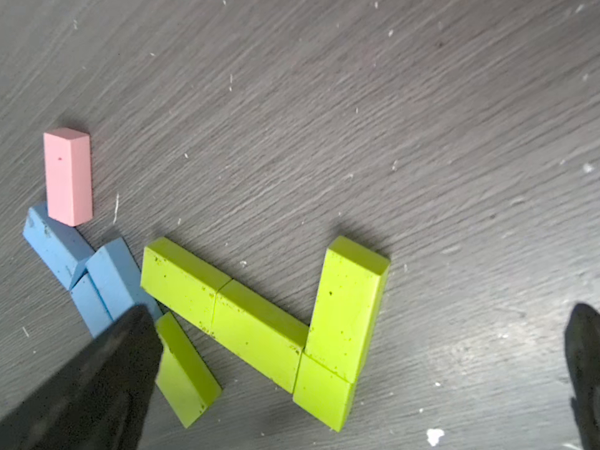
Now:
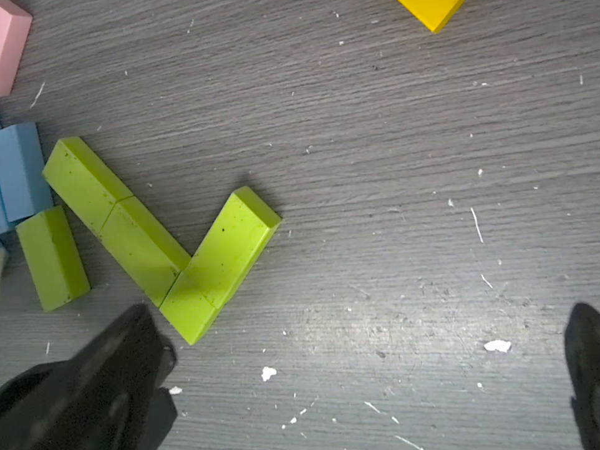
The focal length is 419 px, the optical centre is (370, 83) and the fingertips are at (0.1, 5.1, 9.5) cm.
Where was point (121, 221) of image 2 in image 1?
[227, 310]
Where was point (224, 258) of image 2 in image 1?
[342, 325]
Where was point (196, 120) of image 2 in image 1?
[267, 177]
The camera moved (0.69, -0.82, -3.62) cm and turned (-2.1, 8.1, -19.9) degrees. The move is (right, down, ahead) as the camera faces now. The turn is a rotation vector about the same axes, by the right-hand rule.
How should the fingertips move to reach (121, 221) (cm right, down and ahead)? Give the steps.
Match in image 1: (227, 310)
Lens distortion: small, but non-square pixels can throw off triangulation
Depth by eye ≈ 26.9 cm
Right of the camera ≈ -15.9 cm
Down from the camera ≈ 8.2 cm
From the fingertips = (right, down, depth) - fingertips = (-15.9, 8.2, 26.9) - (0.1, 5.1, 9.5) = (-16.0, 3.1, 17.4) cm
Is that point where the fingertips would close? no
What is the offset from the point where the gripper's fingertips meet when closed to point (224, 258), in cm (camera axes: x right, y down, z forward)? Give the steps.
Match in image 1: (342, 325)
Lens distortion: small, but non-square pixels can throw off triangulation
Depth by eye ≈ 24.1 cm
Right of the camera ≈ -8.4 cm
Down from the camera ≈ 9.4 cm
From the fingertips = (right, down, depth) - fingertips = (-8.4, 9.4, 24.1) - (0.1, 5.1, 9.5) = (-8.5, 4.3, 14.6) cm
Is that point where the fingertips would close? no
